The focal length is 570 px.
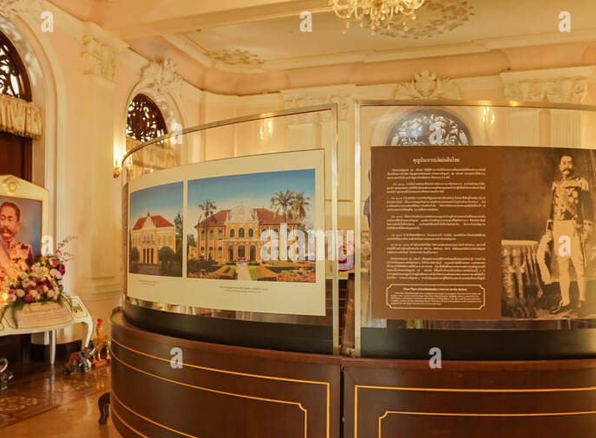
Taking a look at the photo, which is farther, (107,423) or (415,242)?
(107,423)

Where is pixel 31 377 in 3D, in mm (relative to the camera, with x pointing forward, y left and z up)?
(6328, 3018, -1803)

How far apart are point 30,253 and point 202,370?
15.8 ft

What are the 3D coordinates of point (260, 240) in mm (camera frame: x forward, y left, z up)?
(2717, 174, -108)

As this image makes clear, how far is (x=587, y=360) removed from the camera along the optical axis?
91.9 inches

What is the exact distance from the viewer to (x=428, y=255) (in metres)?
2.45

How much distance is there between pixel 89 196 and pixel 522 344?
6.81 m

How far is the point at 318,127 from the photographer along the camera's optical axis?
2.53 m

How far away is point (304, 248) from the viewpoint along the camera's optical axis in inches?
103

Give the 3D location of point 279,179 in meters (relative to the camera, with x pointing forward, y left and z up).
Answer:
(2.70, 0.08, 0.17)

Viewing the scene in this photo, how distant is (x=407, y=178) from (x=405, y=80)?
857 centimetres

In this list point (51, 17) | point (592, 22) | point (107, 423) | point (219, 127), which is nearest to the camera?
point (219, 127)

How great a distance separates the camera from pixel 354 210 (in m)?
2.54

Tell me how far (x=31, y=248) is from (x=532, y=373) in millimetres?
6073

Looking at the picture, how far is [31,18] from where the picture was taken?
7.08m

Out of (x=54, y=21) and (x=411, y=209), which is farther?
(x=54, y=21)

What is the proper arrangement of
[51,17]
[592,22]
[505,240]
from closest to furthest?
[505,240]
[51,17]
[592,22]

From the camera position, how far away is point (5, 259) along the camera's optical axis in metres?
6.37

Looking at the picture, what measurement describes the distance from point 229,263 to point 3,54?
5707 mm

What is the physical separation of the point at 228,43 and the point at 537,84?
208 inches

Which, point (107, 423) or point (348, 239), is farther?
point (107, 423)

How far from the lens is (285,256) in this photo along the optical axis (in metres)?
2.65

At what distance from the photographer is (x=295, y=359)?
98.4 inches
